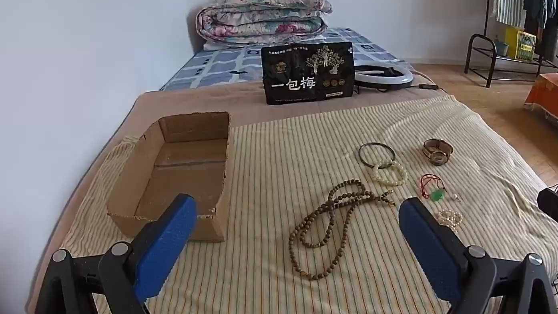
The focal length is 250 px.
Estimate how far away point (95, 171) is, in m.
0.40
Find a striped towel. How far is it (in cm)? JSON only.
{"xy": [335, 296], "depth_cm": 22.7}
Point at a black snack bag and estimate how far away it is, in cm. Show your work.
Position in the image: (308, 73)
Endpoints: (262, 76), (354, 67)
Apparent size = √((354 − 262)² + (76 − 67)²) = 92 px
True size ≈ 23.7 cm
Distance from the camera = focal length × true size ÷ apparent size = 250 × 23.7 ÷ 92 = 64.4 cm
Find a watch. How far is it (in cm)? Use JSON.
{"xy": [438, 151], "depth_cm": 39.6}
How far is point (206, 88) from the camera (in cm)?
74.8
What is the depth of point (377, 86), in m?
0.67
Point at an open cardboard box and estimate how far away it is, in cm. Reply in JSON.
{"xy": [175, 172], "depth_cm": 40.6}
